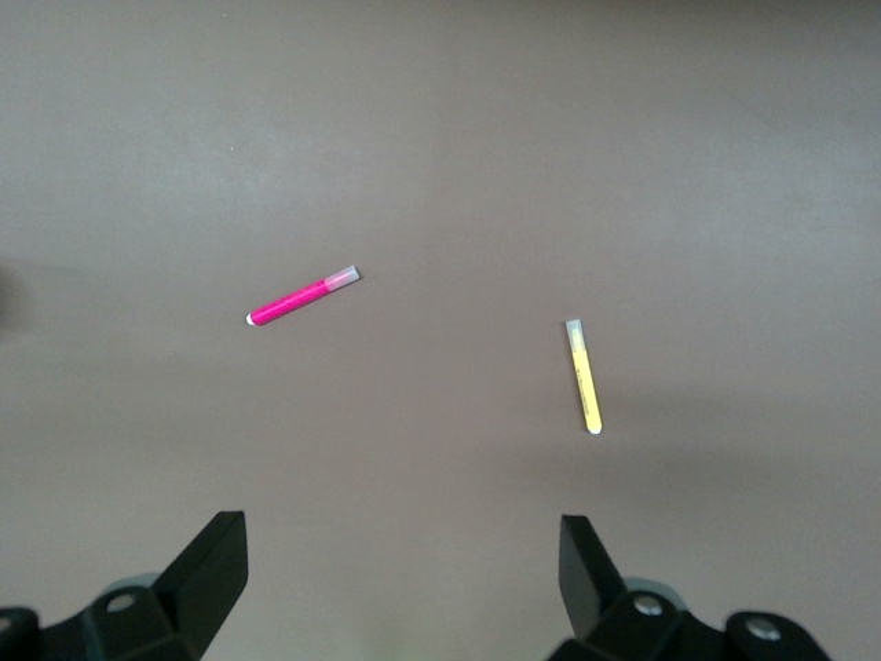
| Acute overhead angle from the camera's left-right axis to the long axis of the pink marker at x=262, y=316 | 24 deg |
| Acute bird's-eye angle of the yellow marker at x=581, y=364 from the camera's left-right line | 76 deg |
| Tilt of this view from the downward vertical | 8 deg |
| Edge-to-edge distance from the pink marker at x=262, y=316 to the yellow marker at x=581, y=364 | 23 centimetres |
